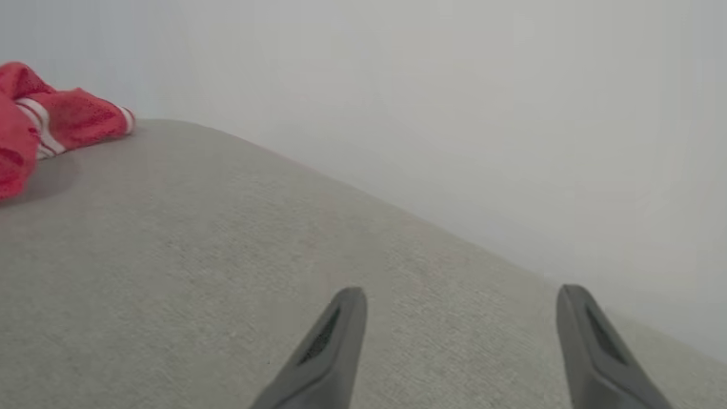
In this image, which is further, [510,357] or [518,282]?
[518,282]

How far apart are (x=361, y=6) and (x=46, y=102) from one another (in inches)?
11.91

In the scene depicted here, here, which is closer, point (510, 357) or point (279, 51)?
point (510, 357)

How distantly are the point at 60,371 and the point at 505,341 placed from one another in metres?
0.23

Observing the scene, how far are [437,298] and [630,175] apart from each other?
232 millimetres

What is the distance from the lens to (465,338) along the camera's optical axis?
267mm

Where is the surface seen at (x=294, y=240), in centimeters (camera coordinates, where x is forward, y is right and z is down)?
(35.4, -4.8, 2.6)

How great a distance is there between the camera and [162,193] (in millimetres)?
416

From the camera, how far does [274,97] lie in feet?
2.22

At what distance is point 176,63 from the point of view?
798 mm

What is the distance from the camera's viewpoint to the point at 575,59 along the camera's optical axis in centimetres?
39.1

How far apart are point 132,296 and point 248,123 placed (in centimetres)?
47.1

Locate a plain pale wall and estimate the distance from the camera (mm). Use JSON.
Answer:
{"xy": [606, 19], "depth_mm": 361}

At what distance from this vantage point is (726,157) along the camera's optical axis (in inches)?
13.26

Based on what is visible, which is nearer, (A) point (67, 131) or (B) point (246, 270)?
(B) point (246, 270)

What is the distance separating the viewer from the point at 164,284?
0.31m

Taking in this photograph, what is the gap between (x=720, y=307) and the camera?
1.237 ft

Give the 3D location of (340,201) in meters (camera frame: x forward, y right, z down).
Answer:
(0.413, -0.018, -0.002)
